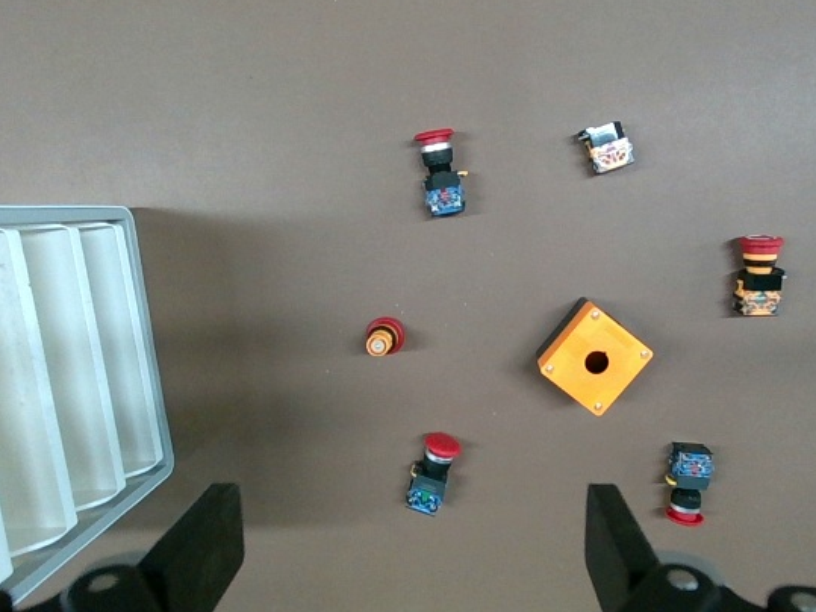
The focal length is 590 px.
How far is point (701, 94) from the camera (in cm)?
54.4
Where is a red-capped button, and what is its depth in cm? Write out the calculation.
Position in the image: (439, 444)
Endpoints: (424, 439), (460, 451)
Apparent size = sqrt((460 - 424)**2 + (451 - 439)**2) = 38 px
Physical size ~ 3.8 cm
Distance from the camera = focal length * physical size / apparent size = 590 * 3.8 / 38 = 59.0 cm
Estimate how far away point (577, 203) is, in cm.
56.4
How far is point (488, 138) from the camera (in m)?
0.557
